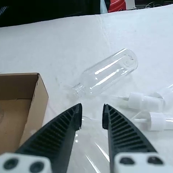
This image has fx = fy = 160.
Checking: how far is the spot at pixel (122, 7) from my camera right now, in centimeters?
128.1 centimeters.

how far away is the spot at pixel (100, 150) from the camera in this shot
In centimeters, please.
24.9 centimeters.

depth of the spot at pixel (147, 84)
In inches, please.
12.3 inches.

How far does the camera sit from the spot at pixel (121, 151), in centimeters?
8.8 centimeters.

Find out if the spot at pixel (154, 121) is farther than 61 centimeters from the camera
No.

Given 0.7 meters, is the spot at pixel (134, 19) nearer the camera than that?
Yes.

